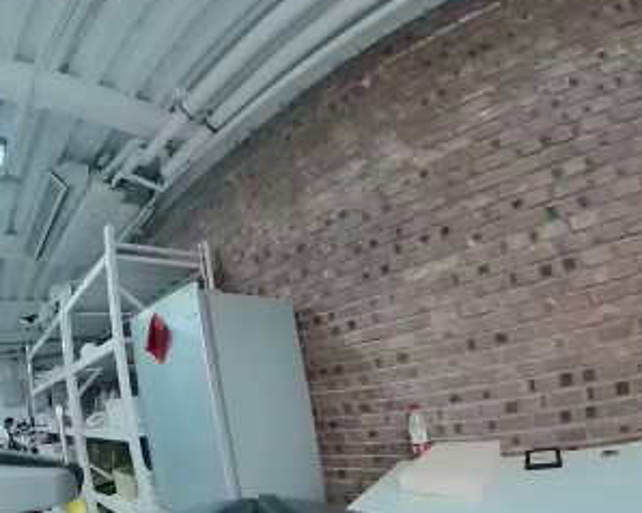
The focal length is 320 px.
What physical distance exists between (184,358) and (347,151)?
45.67 inches

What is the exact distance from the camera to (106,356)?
1.37 m

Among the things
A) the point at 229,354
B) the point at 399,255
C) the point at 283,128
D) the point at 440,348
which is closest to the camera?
the point at 229,354

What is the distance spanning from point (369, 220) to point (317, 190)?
324 millimetres

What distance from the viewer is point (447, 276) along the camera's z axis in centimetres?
122.6

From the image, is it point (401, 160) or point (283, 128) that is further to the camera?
point (283, 128)

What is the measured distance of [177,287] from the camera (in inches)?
78.02

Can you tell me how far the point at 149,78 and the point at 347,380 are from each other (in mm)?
2023

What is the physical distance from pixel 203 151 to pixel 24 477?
1.97 meters

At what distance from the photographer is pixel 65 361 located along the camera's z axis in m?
1.70

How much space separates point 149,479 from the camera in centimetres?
107.7

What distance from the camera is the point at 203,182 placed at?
215.3 cm

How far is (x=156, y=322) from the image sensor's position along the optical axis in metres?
1.11

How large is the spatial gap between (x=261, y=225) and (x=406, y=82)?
98.0 cm

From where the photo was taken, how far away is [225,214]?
196.7 cm

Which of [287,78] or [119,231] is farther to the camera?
[119,231]

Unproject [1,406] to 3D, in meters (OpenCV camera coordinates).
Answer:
(-4.154, 1.716, 2.662)

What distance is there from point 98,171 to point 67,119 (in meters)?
0.44

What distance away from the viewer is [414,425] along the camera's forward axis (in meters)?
1.10

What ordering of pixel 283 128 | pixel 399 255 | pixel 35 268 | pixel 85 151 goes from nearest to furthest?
pixel 399 255 → pixel 283 128 → pixel 85 151 → pixel 35 268

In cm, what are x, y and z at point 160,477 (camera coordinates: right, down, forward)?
(-65.4, 89.9, 102.4)

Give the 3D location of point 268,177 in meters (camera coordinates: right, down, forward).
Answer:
(-0.280, -0.438, 1.810)

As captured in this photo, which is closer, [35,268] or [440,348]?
[440,348]
